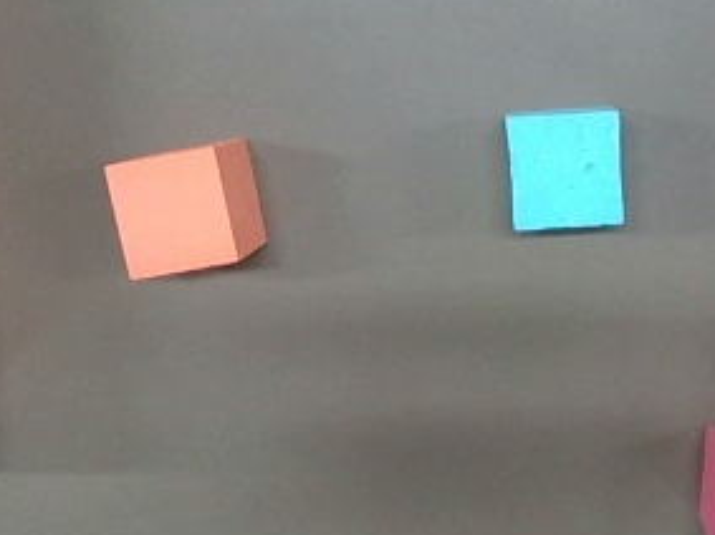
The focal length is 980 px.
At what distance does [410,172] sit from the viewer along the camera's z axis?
1.858 ft

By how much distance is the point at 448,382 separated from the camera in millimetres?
588

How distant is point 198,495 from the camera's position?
629 mm

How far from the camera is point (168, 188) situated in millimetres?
531

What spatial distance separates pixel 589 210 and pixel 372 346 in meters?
0.17

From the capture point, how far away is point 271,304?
597mm

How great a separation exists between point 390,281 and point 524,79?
0.14 m

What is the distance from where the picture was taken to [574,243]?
558 millimetres

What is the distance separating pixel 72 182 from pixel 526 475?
320mm

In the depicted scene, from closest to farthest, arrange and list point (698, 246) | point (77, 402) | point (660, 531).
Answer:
point (698, 246) → point (660, 531) → point (77, 402)

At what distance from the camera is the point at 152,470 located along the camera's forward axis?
63.1 centimetres

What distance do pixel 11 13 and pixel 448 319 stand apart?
11.95 inches

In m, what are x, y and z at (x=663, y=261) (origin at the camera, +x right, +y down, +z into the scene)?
(0.178, -0.004, 0.551)

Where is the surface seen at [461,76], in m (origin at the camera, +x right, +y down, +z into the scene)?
(0.059, -0.108, 0.551)

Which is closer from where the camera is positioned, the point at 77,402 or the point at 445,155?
the point at 445,155

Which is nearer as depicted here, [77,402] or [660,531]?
[660,531]

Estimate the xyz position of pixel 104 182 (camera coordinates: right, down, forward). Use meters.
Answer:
(-0.144, -0.050, 0.599)

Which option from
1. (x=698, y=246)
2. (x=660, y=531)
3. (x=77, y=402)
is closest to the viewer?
(x=698, y=246)

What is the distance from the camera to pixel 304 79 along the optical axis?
1.859 feet

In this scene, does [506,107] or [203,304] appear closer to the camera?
[506,107]

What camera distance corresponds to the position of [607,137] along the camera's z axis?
1.596 ft

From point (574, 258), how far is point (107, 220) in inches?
10.80

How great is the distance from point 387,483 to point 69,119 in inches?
11.19
